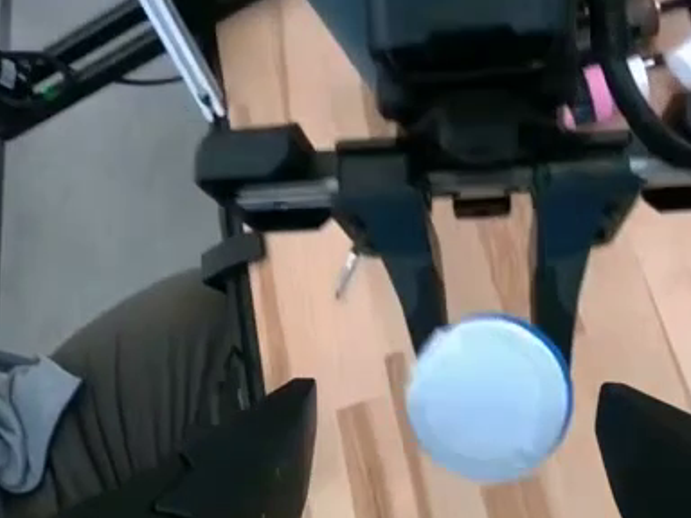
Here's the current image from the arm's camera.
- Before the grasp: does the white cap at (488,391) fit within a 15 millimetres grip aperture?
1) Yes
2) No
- 2)
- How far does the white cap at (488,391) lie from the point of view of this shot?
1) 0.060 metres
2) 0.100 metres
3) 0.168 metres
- 2)
